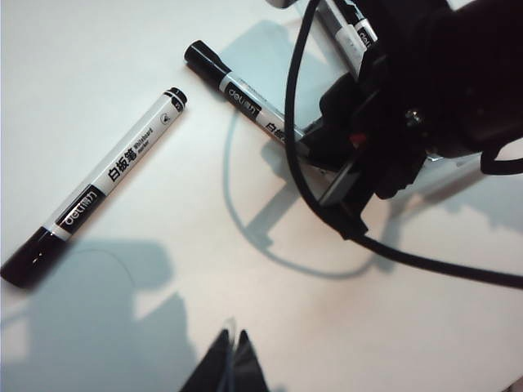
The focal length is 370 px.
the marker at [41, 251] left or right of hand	Left.
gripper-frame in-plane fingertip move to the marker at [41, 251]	112 millimeters left and 41 millimeters down.
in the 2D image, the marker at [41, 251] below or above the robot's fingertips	Above.
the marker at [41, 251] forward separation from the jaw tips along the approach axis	93 millimeters.
